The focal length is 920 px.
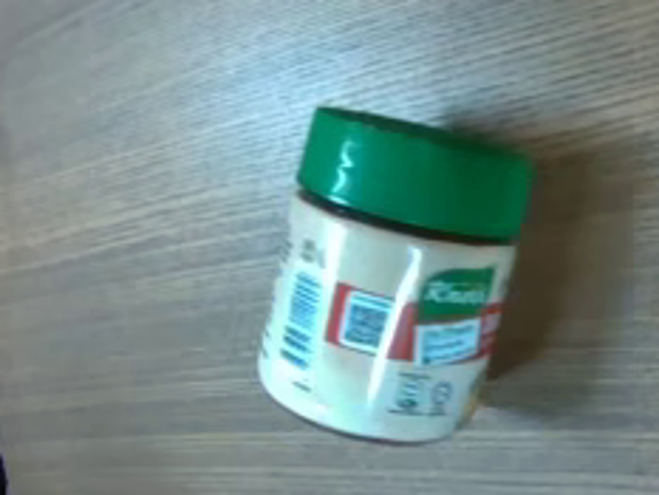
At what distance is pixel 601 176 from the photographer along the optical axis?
26.8cm

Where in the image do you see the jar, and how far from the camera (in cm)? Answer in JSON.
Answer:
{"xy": [391, 315], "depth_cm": 24.3}

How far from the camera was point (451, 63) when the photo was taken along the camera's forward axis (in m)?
0.299

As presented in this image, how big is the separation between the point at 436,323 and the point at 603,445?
70 mm

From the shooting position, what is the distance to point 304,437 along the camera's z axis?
34.5 centimetres

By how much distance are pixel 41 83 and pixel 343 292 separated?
0.844 feet

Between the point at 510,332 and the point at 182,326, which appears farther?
the point at 182,326

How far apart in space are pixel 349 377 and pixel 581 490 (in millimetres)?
84

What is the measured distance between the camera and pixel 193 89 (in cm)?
37.8

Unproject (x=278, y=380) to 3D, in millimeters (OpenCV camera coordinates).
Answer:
(-13, 36, 264)

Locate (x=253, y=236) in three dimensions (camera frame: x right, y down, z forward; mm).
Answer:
(-28, -5, 359)

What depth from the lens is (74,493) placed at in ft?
1.412

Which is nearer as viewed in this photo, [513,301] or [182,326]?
[513,301]

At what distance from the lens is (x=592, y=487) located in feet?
0.898

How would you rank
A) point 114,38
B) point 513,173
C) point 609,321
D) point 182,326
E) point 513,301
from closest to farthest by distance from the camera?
1. point 513,173
2. point 609,321
3. point 513,301
4. point 182,326
5. point 114,38

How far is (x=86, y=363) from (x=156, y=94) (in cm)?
12.3

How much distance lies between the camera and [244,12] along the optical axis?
0.358 m

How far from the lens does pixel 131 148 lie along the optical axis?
1.321ft
